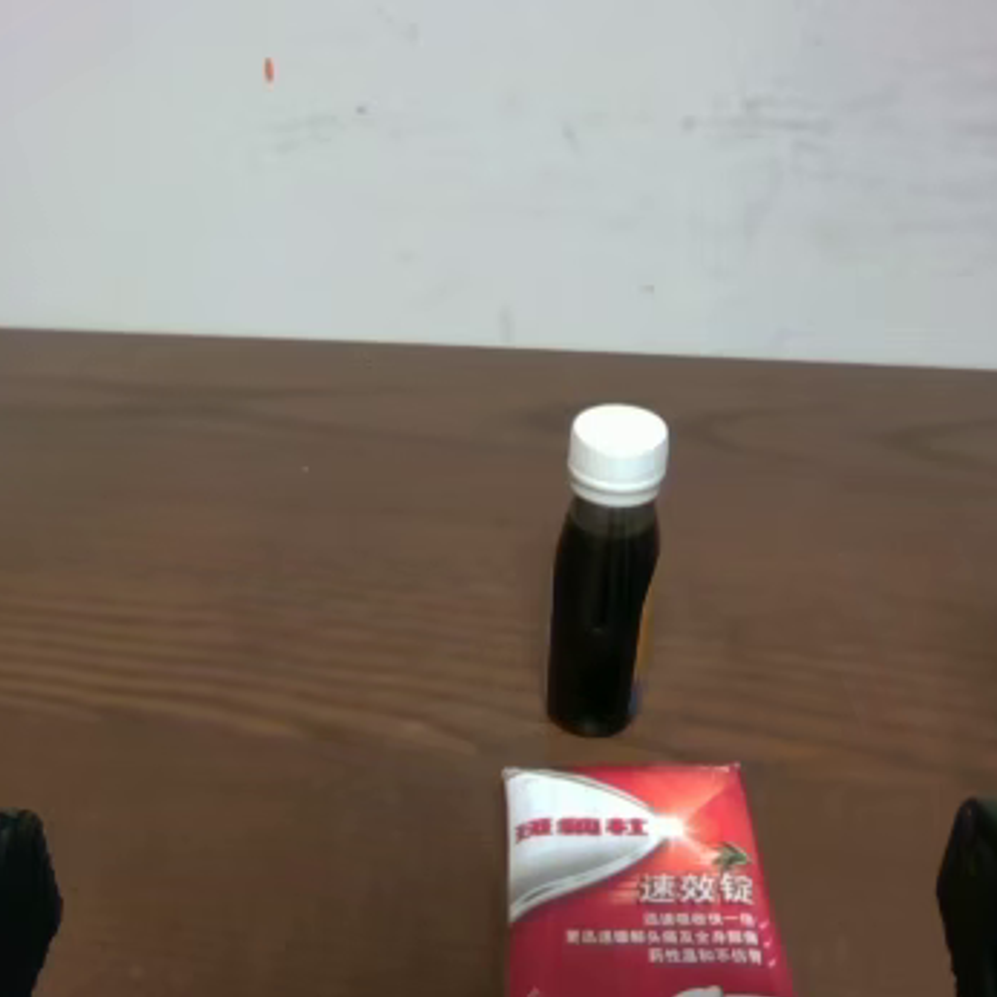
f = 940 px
- Would a small leftward shift of the gripper, as seen by the wrist camera, take it toward or away from the white cap at x=620, y=433?
- away from
- Taking image rows numbered from the top, is the row of the white cap at x=620, y=433 minus the row of the red packet at x=646, y=946 positive or negative?
- negative
